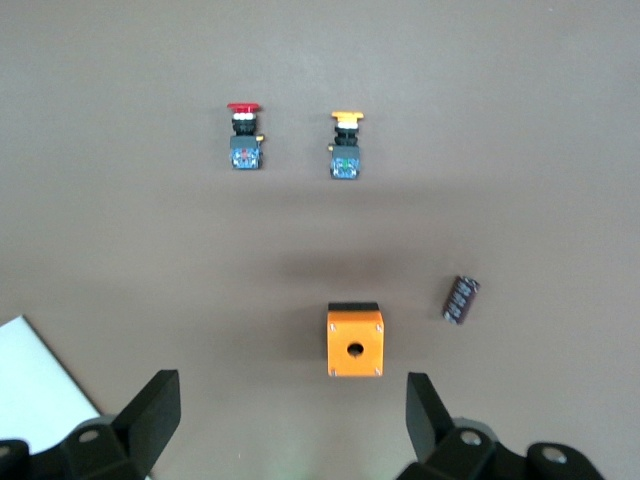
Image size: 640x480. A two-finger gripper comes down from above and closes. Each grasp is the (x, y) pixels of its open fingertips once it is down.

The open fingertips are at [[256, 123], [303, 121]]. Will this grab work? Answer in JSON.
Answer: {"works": false, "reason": "finger_hits_object"}

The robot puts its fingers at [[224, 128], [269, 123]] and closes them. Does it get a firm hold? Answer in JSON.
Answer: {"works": true}

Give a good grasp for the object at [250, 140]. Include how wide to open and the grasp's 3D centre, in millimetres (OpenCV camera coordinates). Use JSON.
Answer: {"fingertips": [[225, 136], [272, 136]], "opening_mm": 59, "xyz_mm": [-92, -132, 485]}

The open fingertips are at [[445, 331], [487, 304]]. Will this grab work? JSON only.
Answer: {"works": false, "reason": "slips"}

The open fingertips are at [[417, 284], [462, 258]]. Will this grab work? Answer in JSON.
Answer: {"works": false, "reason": "misses"}

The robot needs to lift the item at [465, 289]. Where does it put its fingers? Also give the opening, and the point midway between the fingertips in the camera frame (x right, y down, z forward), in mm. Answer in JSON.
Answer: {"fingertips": [[443, 323], [470, 269]], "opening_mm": 87, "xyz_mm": [187, 78, 538]}

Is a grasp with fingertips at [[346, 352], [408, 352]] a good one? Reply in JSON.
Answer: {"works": false, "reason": "finger_hits_object"}

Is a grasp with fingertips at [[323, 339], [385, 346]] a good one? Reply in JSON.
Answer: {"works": true}

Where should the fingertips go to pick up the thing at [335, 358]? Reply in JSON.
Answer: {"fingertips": [[321, 337], [387, 337]]}

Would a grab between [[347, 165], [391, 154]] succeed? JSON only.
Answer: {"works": false, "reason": "finger_hits_object"}

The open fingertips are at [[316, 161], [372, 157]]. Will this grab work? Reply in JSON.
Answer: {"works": true}

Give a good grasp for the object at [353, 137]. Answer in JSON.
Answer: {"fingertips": [[321, 144], [366, 145]]}

